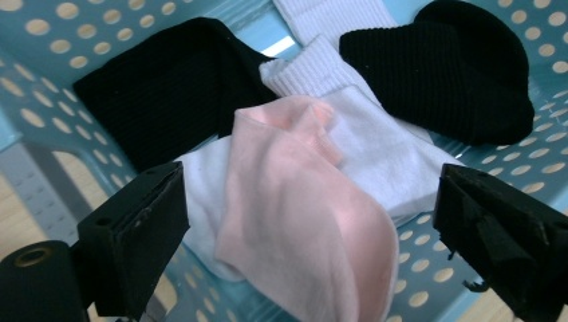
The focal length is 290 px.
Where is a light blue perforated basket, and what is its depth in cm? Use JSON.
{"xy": [62, 36], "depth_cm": 14.5}
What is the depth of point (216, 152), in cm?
17.5
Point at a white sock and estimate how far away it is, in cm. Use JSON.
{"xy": [328, 18], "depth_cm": 20.2}
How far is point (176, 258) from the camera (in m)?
0.142
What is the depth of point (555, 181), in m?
0.127
